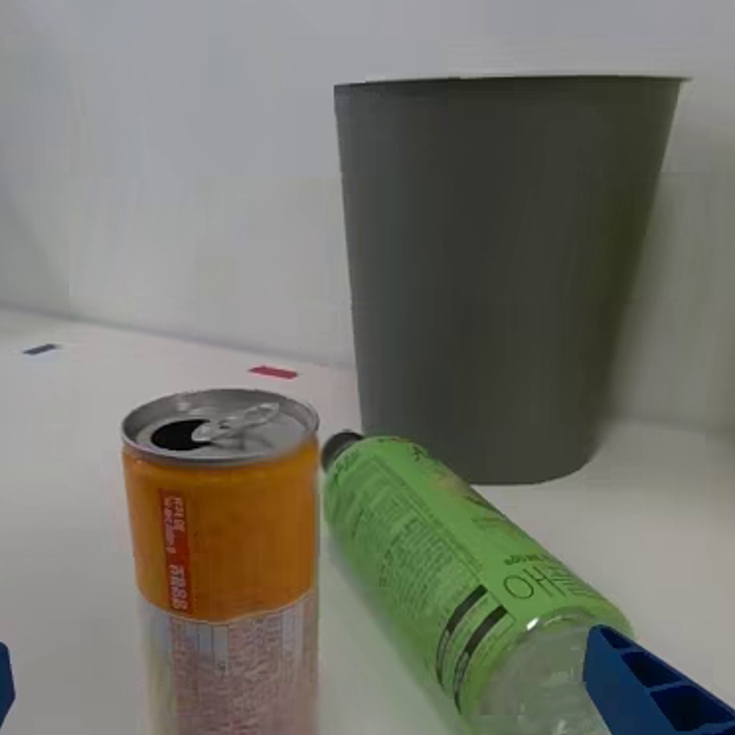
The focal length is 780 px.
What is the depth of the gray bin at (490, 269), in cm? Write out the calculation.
Physical span ≈ 22.7 cm
Edges: (508, 77), (516, 480)
Span in the image = √((516 - 508)² + (480 - 77)²) = 403 px
Depth = focal length · physical span / span in the image = 780 · 22.7 / 403 = 43.9 cm
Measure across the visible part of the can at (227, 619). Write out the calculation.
Physical span ≈ 4.8 cm
Edges: (144, 620), (318, 619)
Span in the image = √((318 - 144)² + (620 - 619)²) = 174 px
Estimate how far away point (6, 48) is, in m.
0.80
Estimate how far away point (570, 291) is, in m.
0.43
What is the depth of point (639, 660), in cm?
13.2
